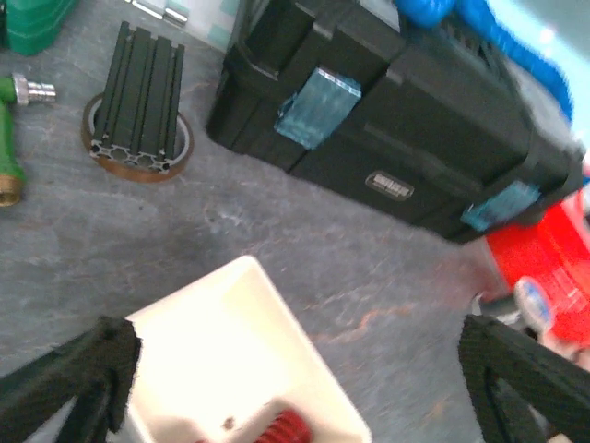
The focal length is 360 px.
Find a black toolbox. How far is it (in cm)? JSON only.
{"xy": [415, 122], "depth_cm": 33.0}
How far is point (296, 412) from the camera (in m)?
0.27
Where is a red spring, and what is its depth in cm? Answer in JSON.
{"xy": [288, 428], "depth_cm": 25.2}
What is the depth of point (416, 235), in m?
0.46
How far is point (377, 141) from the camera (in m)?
0.34
